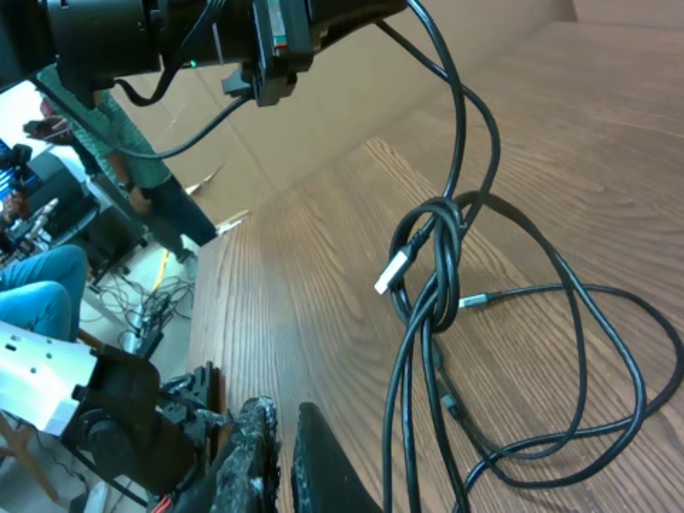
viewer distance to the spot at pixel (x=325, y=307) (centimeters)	58.4
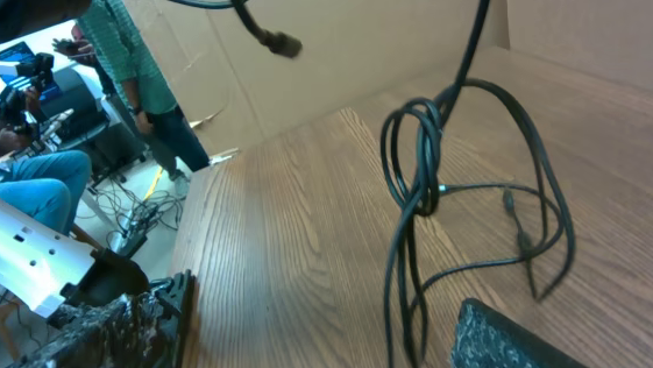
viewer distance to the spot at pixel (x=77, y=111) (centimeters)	321.4
